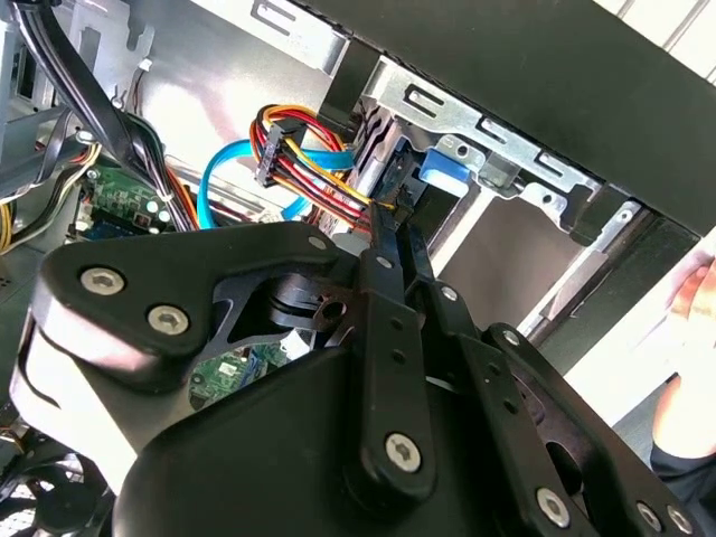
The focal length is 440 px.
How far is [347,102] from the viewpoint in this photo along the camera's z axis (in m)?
0.128

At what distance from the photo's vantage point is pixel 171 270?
8.0cm

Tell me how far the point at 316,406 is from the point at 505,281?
0.592ft

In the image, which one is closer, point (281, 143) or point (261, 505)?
point (261, 505)

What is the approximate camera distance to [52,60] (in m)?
0.161

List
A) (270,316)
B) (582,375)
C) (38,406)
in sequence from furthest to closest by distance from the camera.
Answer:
(582,375) > (270,316) > (38,406)

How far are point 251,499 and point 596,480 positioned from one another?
0.069 meters

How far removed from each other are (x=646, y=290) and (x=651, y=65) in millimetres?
75

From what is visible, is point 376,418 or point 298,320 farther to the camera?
point 298,320

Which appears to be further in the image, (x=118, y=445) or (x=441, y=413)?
(x=441, y=413)

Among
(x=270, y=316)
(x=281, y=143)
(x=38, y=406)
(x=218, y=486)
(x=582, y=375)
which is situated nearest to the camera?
(x=218, y=486)

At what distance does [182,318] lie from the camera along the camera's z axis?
72 millimetres

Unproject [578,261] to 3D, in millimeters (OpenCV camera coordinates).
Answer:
(79, -2, 157)

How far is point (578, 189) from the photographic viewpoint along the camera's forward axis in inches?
5.83

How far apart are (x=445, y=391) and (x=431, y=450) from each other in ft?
0.086

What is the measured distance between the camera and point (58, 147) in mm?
222

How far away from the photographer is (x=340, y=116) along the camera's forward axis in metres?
0.129

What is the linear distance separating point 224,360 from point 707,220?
0.342 m

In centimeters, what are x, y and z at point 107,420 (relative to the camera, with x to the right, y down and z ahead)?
(-3.6, 2.3, 6.4)

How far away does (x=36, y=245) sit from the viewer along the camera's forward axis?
1.090ft

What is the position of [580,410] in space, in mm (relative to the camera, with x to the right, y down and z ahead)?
(51, 33, 99)

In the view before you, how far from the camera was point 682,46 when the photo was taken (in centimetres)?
27.7

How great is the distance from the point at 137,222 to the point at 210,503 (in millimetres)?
293
